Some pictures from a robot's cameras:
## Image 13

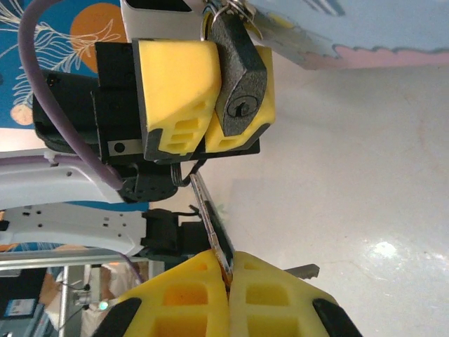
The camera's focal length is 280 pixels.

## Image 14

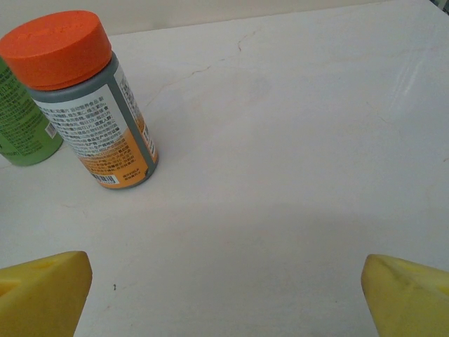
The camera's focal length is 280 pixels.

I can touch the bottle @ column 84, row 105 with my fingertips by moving 7.8 centimetres to the left, 3.6 centimetres up and 7.9 centimetres forward.
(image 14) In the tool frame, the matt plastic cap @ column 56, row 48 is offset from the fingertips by 8.0 centimetres to the left, 6.5 centimetres up and 7.0 centimetres forward.
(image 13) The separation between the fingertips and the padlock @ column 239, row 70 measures 6.5 centimetres.
